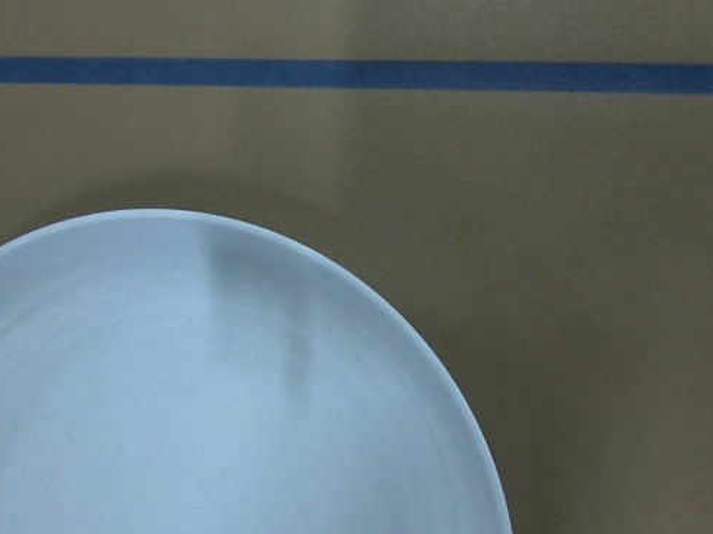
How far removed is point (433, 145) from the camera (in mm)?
229

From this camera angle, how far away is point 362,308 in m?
0.21

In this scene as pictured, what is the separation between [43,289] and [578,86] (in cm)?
19.1

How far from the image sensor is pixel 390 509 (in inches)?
8.85

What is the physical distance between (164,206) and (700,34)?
0.630 feet

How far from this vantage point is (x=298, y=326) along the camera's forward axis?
0.743ft

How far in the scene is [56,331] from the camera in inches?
9.30

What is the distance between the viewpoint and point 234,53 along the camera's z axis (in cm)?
23.9

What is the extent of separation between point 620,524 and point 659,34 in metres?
0.16

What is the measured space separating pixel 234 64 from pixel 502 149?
9.9 centimetres

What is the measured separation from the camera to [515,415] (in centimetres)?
22.6

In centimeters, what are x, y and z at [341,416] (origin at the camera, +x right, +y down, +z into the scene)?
(-0.5, 5.0, 22.9)

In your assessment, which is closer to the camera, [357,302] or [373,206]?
[357,302]

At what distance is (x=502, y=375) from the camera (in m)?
0.23

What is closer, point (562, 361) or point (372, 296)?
point (372, 296)

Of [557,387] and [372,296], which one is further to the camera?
[557,387]

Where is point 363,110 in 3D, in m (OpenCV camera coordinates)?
(0.003, -0.054, 0.232)

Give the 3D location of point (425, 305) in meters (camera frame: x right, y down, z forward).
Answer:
(0.023, 0.013, 0.231)

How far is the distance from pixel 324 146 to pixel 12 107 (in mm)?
119

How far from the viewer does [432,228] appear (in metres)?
0.23

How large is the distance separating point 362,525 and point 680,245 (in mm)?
140
